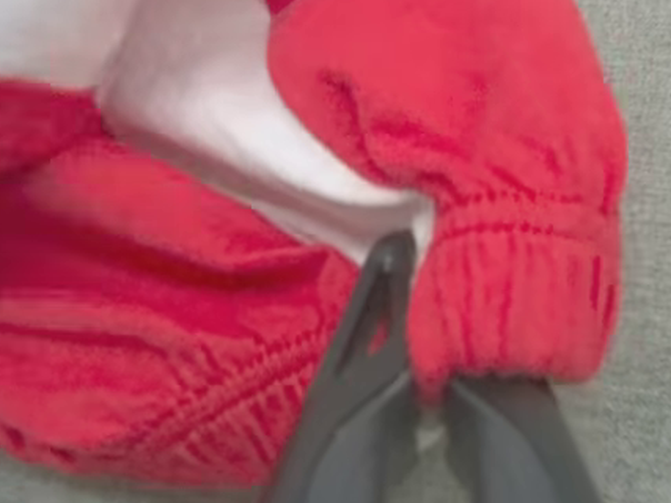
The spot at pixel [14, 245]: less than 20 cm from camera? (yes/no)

Yes

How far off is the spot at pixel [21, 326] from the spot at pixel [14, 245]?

1.3 cm

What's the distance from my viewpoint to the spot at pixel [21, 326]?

12.6 cm

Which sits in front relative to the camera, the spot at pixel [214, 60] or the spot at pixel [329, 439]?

The spot at pixel [329, 439]

